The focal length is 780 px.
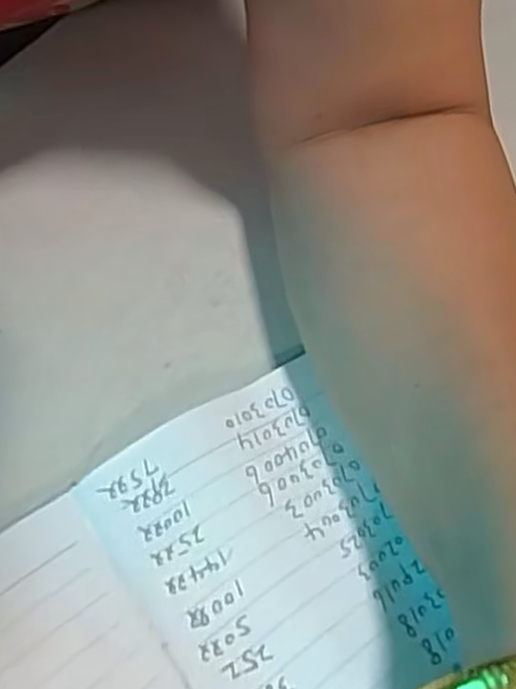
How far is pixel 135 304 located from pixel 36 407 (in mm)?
54

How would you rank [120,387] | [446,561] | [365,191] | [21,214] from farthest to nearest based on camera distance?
1. [21,214]
2. [120,387]
3. [365,191]
4. [446,561]

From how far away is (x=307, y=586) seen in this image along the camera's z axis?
0.773 ft

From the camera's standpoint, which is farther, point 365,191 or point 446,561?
point 365,191

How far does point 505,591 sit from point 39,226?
24.3 centimetres

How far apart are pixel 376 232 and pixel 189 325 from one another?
95 mm

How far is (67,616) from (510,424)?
5.14 inches

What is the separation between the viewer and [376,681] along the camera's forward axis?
222 millimetres

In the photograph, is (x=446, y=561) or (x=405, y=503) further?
(x=405, y=503)

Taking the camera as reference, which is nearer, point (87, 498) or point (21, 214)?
point (87, 498)

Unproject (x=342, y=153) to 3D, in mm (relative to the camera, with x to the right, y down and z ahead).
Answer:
(29, -65, 257)

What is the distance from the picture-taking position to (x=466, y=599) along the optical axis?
18.5cm

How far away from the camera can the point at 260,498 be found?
250 millimetres

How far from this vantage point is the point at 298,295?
0.265 metres

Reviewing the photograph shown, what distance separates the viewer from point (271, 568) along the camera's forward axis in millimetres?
237

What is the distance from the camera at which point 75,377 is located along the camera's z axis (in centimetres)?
29.0

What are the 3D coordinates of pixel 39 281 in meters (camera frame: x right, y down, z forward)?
(-0.086, -0.027, 0.320)

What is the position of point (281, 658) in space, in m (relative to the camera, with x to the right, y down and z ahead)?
(0.008, 0.081, 0.224)

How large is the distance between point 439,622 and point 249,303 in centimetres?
13.4

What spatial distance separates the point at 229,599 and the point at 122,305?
0.410 ft

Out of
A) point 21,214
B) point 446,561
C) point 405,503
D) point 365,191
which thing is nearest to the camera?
point 446,561

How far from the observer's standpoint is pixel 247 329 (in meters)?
0.301

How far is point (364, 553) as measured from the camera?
9.57 inches
